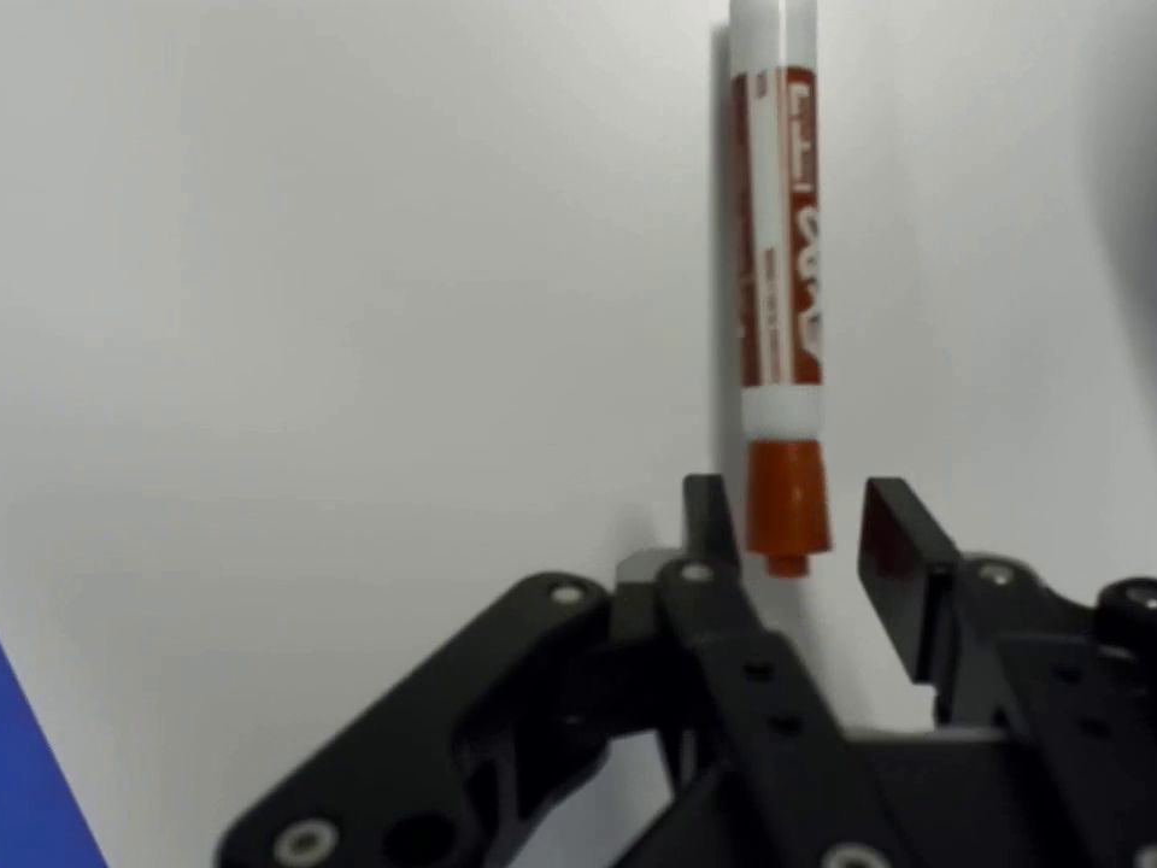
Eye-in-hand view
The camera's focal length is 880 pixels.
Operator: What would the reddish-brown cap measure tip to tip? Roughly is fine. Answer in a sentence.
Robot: It's 0.03m long.
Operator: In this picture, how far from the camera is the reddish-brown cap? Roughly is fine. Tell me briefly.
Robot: 0.18m or so.
